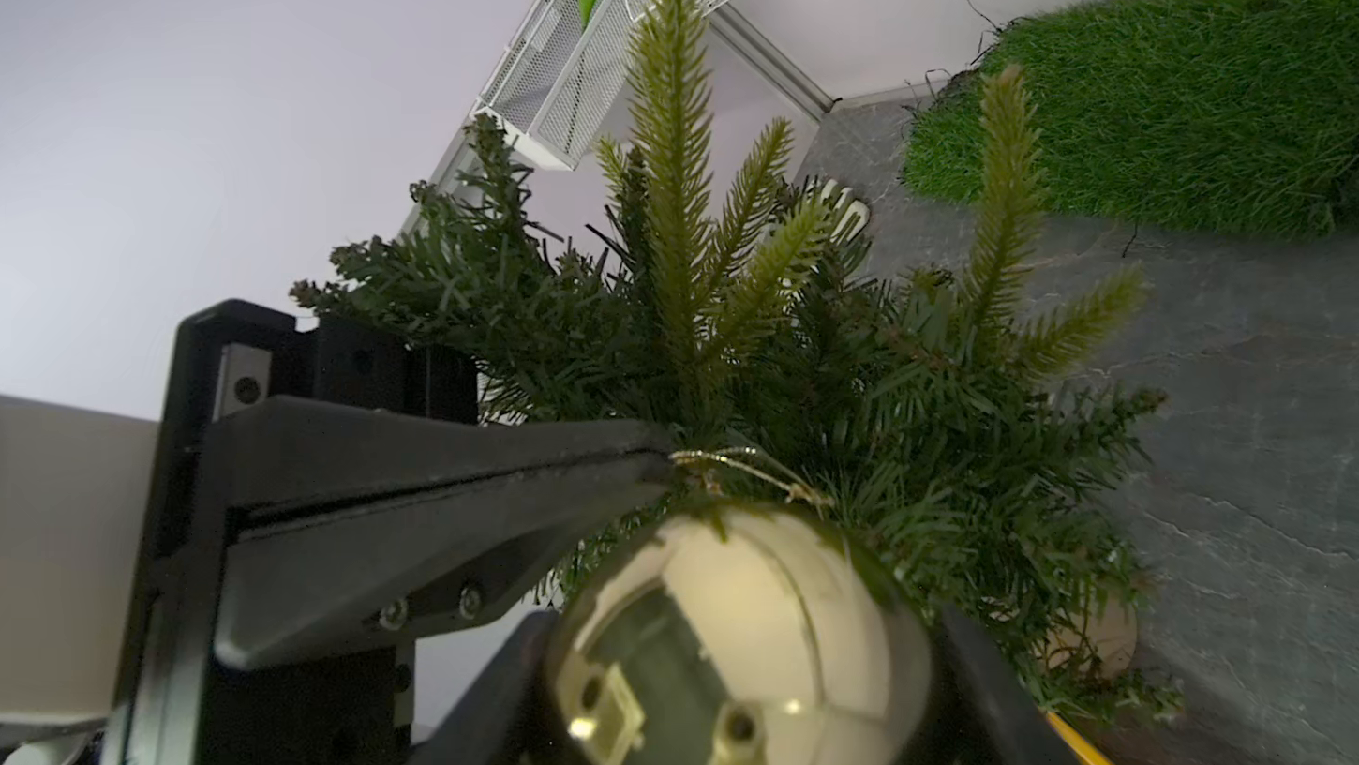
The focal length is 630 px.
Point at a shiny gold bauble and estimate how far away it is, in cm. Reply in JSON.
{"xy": [746, 738], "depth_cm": 6.6}
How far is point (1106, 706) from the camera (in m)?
0.181
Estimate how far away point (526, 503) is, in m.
0.117
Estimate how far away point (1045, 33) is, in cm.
52.3
